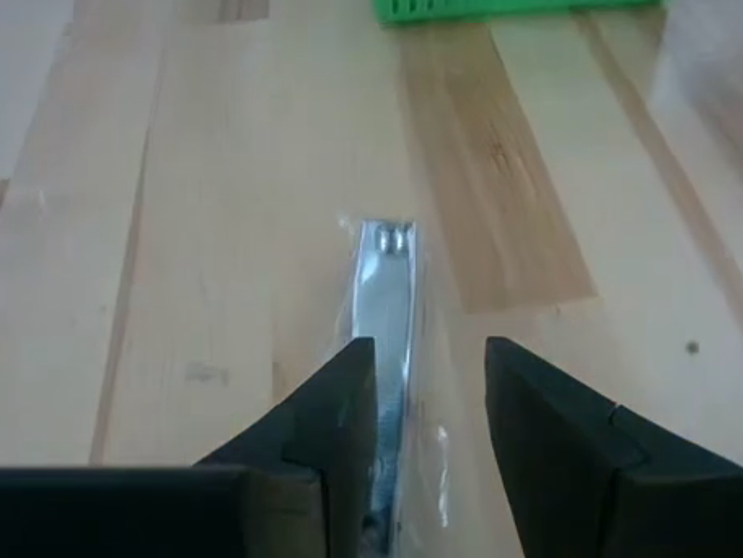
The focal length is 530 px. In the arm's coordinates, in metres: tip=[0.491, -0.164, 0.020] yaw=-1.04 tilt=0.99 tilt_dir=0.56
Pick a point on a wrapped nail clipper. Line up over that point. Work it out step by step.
Wrapped nail clipper: pixel (386, 304)
Going straight down, the gripper lands at: (436, 408)
Gap right in the picture ≈ -0.011 m
Gap up in the picture ≈ 0.023 m
Picture right, in the arm's axes = (cos(yaw), sin(yaw)) = (cos(-1.04), sin(-1.04)) = (0.506, -0.862)
Picture up, in the arm's axes = (-sin(yaw), cos(yaw)) = (0.862, 0.506)
Move = gap right · picture right + gap up · picture up = -0.011 · (0.506, -0.862) + 0.023 · (0.862, 0.506) = (0.014, 0.021) m
Target = tip + move = (0.491, -0.164) + (0.014, 0.021) = (0.505, -0.143) m
Length of the move = √(0.014² + 0.021²) = 0.025 m
Lined up to begin with (within 0.02 m)? 0.025 ≥ 0.02, so no
